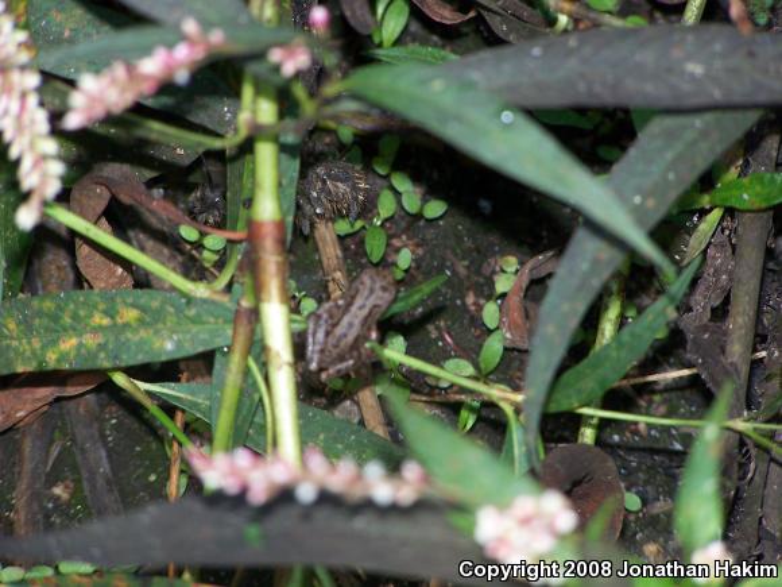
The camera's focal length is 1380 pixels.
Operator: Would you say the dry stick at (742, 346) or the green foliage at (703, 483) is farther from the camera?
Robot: dry stick
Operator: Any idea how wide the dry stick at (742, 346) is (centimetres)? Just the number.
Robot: 0.5
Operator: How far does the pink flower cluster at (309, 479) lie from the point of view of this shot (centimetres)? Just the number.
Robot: 20.1
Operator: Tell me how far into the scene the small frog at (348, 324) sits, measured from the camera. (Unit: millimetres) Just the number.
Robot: 266
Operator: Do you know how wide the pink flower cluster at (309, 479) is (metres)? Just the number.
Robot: 0.008
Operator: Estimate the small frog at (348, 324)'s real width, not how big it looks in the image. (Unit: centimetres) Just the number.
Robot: 1.2
